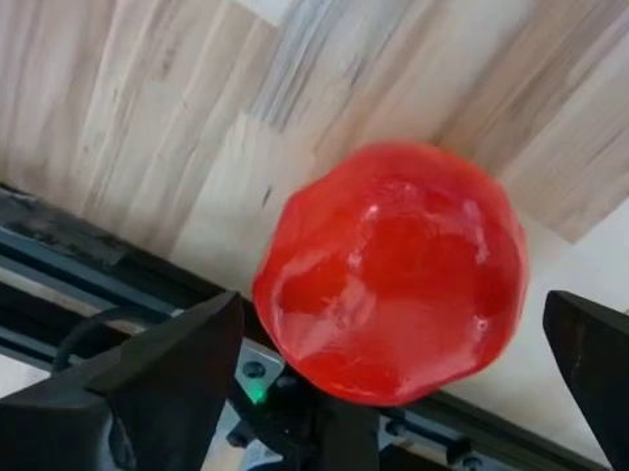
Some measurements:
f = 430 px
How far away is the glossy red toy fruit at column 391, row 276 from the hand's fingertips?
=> 1.3 centimeters
